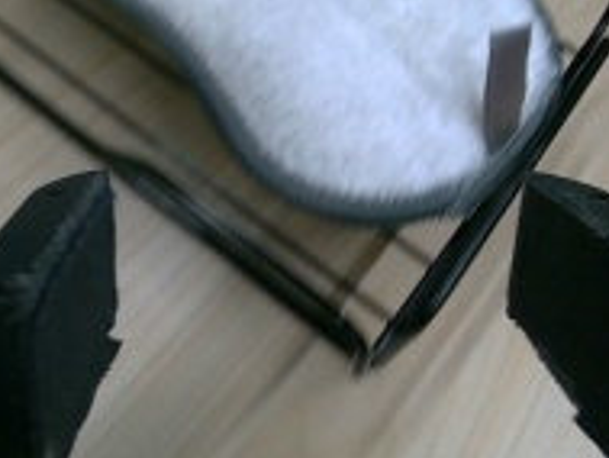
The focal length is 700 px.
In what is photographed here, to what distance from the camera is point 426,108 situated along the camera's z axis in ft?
0.555

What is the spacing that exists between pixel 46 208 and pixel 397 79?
0.352ft

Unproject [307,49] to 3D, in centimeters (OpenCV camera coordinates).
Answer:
(0.1, -4.4, 17.1)

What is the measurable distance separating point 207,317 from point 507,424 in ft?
0.270

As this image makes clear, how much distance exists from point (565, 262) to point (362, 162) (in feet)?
0.260

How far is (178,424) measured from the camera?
0.567ft

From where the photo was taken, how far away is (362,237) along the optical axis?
0.205 m

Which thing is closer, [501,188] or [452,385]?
[501,188]

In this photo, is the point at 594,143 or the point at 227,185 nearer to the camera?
the point at 227,185

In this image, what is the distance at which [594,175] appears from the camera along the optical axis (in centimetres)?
23.1

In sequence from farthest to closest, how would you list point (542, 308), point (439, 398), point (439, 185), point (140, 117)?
point (140, 117), point (439, 398), point (439, 185), point (542, 308)

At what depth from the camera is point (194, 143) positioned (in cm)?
21.0

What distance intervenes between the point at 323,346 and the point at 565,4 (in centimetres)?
17.0

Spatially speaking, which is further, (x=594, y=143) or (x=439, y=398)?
(x=594, y=143)

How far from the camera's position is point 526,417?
190mm

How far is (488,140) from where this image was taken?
168 millimetres

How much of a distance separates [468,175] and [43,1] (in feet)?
0.502

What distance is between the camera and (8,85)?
20.6 centimetres

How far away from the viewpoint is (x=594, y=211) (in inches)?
3.45

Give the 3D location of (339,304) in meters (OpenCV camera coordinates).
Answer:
(0.009, 0.020, 0.195)

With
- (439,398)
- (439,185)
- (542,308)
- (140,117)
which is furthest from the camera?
(140,117)

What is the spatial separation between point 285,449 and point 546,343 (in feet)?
0.316

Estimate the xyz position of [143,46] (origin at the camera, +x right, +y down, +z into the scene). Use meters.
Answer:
(-0.053, -0.060, 0.224)
